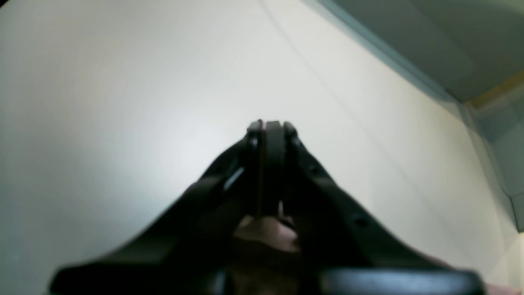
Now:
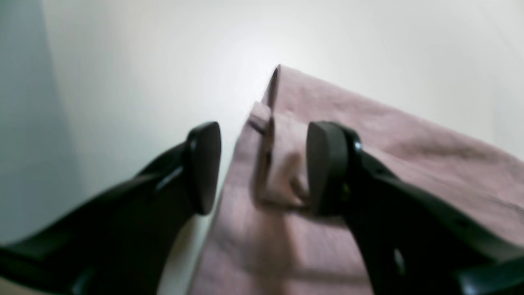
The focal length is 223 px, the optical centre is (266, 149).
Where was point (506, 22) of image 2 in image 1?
[378, 143]
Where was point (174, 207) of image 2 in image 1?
on the gripper
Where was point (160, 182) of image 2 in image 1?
on the gripper
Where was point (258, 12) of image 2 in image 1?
[173, 133]
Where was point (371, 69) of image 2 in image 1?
hidden
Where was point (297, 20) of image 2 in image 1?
[211, 141]
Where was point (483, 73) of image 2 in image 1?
[365, 186]
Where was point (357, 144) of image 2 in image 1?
moved
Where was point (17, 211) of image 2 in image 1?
out of view
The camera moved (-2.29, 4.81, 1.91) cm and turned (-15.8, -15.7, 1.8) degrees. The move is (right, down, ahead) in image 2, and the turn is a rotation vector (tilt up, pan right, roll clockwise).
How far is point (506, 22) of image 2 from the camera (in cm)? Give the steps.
Same point in image 1: (378, 143)
Lens distortion: too large to triangulate
Estimated depth ≈ 26.6 cm
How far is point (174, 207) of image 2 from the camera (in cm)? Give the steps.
Same point in image 1: it moves with the camera, so can't triangulate
Estimated depth ≈ 7.8 cm
